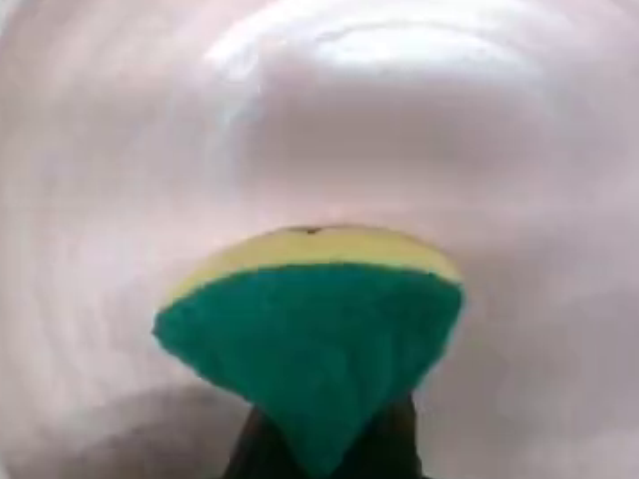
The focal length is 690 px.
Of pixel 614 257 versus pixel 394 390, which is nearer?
pixel 394 390

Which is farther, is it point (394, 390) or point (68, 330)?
point (68, 330)

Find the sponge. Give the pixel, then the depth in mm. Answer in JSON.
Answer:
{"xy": [310, 342], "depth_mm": 130}

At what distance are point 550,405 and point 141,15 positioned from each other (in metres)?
0.13

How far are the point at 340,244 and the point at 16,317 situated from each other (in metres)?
0.08

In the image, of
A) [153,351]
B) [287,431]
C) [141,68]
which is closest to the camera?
[287,431]

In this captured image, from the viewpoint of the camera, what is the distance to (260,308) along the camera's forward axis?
133mm

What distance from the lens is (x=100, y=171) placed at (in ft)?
0.51

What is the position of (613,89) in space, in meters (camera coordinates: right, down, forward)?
(0.063, -0.032, 0.143)

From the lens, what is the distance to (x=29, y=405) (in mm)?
166

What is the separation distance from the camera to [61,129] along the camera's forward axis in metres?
0.15

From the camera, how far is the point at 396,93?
0.15 meters

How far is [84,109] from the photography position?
15.0cm

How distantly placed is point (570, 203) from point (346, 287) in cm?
5.8

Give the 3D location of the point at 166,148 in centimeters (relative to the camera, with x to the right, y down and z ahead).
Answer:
(-3.4, -2.0, 15.6)

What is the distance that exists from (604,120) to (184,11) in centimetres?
9.3

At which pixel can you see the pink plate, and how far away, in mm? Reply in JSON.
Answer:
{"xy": [604, 136], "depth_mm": 146}

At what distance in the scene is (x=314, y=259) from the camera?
0.13 metres

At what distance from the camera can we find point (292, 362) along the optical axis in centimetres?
13.0
